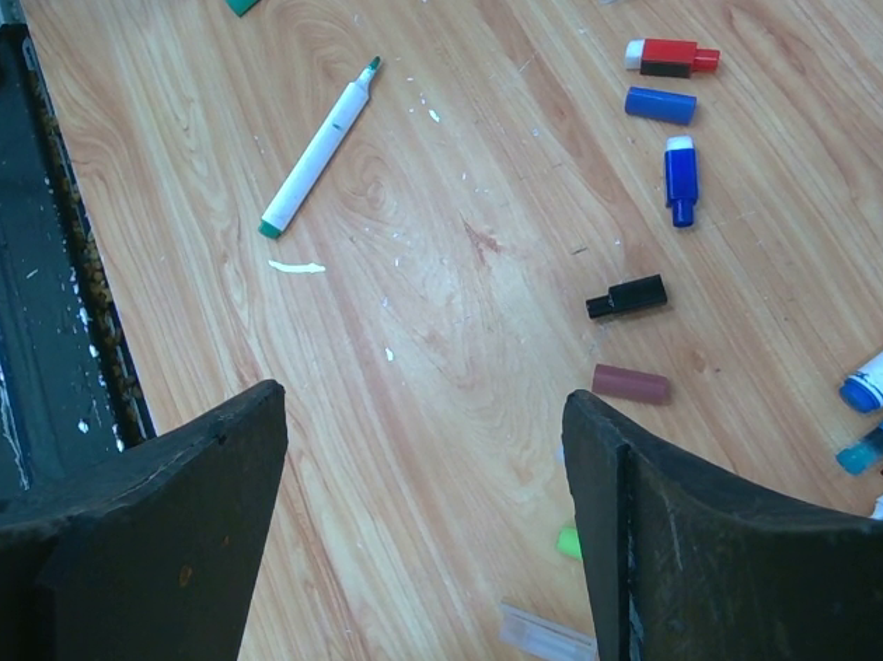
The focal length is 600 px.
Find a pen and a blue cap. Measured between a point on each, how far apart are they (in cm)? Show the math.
Pen: at (351, 102), depth: about 31.6 cm
Blue cap: at (656, 105), depth: about 27.2 cm
Offset across the image: about 14.7 cm
Depth offset = 31.6 - 27.2 = 4.4 cm
Total distance = sqrt(offset across the image^2 + depth offset^2) = sqrt(14.7^2 + 4.4^2) = 15.3 cm
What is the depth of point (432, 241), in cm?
29.9
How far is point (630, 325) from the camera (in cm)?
26.8
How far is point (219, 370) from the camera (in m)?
0.319
